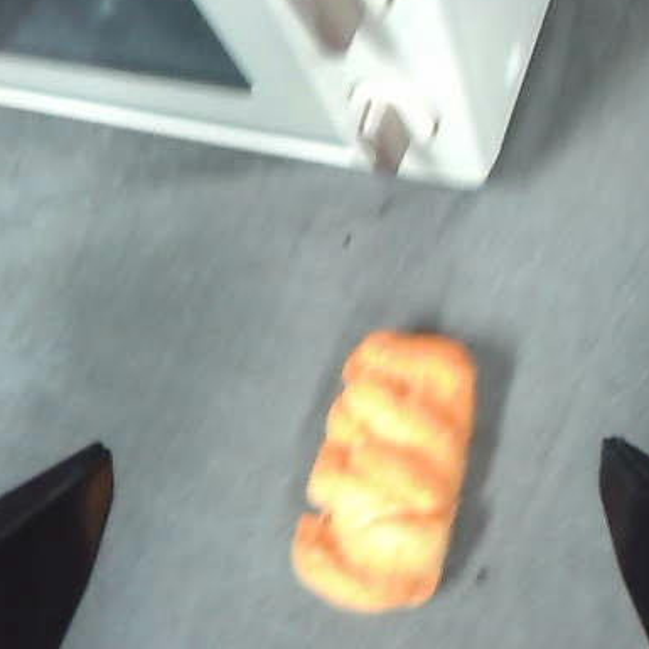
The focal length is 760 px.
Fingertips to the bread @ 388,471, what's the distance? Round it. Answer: My estimate: 0.17 metres.
